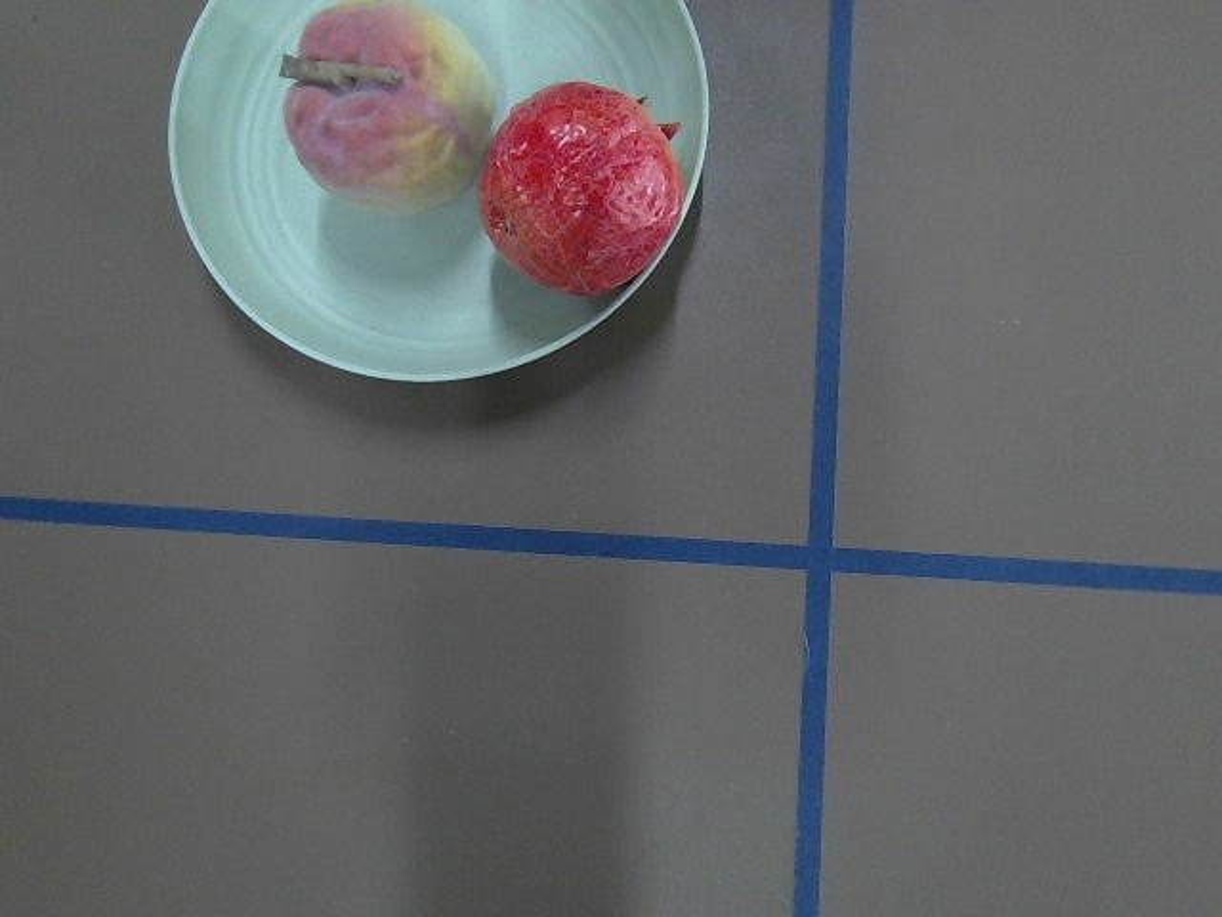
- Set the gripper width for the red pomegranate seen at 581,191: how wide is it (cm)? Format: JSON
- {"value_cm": 7.4}
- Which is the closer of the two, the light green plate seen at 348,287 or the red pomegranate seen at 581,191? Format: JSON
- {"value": "red pomegranate"}
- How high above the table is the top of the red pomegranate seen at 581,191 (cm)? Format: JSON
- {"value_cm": 7.9}
